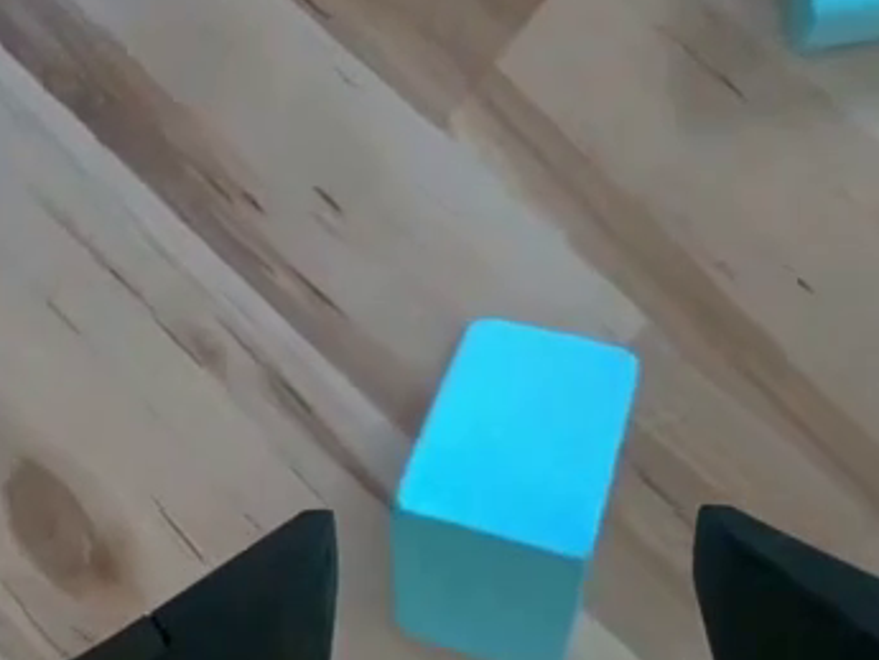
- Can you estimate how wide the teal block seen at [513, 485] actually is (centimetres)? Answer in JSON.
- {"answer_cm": 3}
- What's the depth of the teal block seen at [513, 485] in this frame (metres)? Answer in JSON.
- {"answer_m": 0.12}
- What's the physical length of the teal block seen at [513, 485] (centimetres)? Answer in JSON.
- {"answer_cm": 6}
